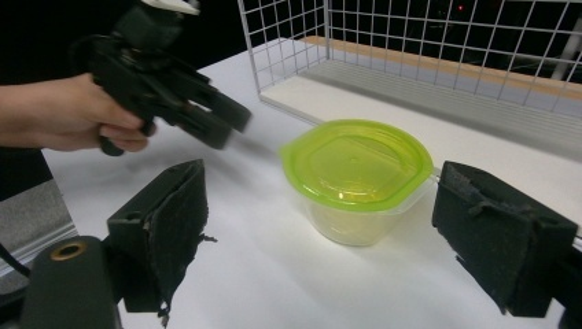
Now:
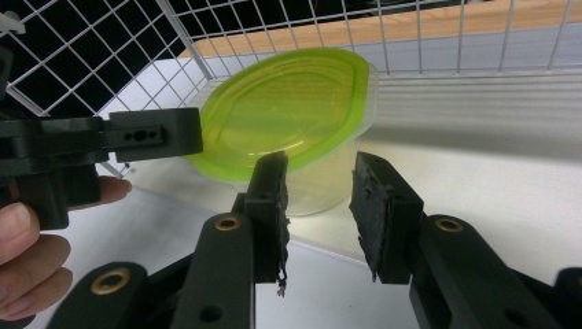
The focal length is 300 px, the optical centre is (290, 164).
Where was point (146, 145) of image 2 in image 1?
moved
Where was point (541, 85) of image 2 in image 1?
[541, 118]
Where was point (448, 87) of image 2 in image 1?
[487, 105]
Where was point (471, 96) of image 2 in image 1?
[499, 112]
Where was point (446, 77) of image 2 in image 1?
[489, 100]
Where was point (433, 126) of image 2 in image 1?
[470, 119]
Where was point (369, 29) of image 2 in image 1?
[449, 67]
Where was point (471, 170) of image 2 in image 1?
[482, 141]
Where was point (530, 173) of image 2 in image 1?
[513, 149]
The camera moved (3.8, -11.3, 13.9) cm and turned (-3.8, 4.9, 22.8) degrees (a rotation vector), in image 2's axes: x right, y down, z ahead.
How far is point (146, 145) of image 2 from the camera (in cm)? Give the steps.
Match in image 1: it moved, so can't triangulate
Depth by eye: about 13.8 cm
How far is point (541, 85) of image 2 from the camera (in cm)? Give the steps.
Match in image 1: (541, 118)
Lens distortion: small
Without the rotation = (541, 118) rotated by (3.8, -4.9, -22.8) degrees = (467, 16)
Parallax in x = 467 - 541 = -74 px
Pixels from centre = 467 - 290 = 177 px
Depth = (focal length * move right - pixels from centre * move ahead) / parallax = (300 * 3.8 - 177 * 13.9) / (-74) = (1140 - 2460.3) / (-74) = -1320.3 / (-74) = 17.8 cm
